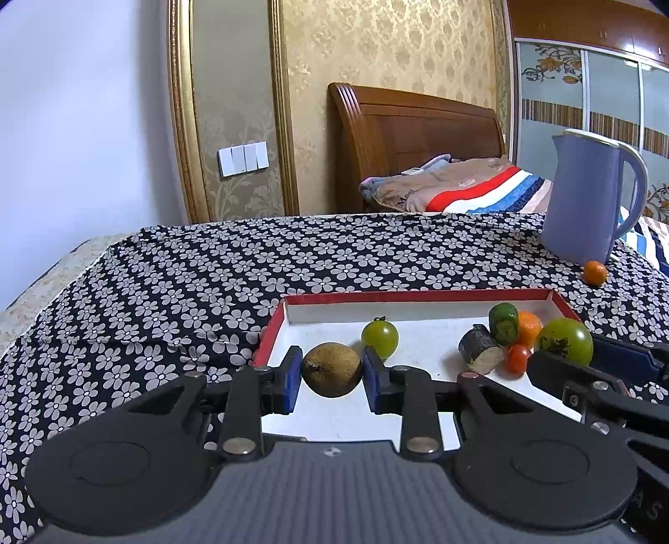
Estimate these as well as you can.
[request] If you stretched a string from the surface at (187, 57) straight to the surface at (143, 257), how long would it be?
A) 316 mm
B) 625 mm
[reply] B
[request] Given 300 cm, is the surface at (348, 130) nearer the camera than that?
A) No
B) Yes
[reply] B
